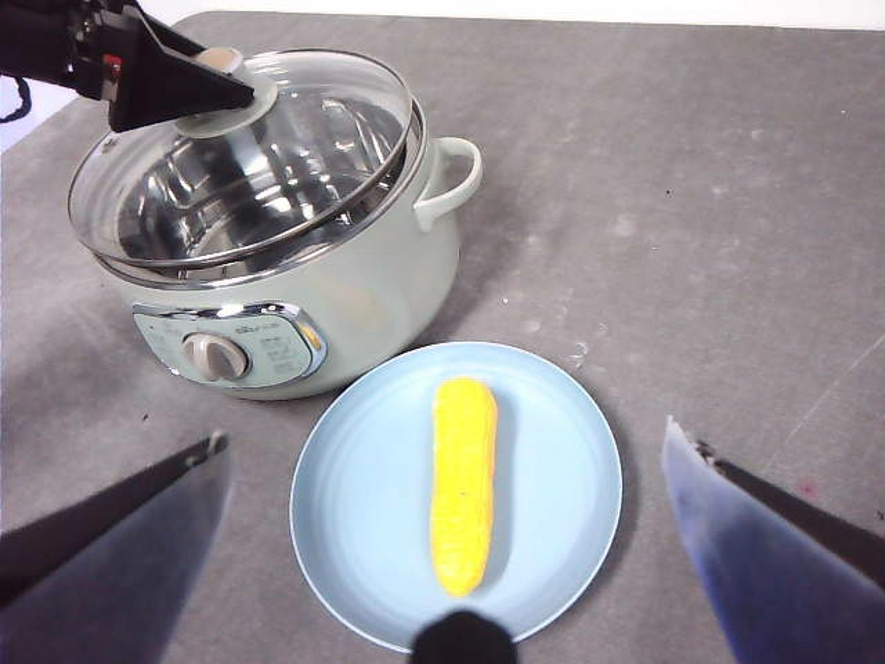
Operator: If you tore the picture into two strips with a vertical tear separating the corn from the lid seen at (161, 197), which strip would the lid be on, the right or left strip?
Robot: Left
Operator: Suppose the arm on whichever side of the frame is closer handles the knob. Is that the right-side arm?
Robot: No
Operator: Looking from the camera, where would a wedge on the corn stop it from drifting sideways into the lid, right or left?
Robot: Left
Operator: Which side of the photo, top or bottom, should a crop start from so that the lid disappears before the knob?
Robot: Top
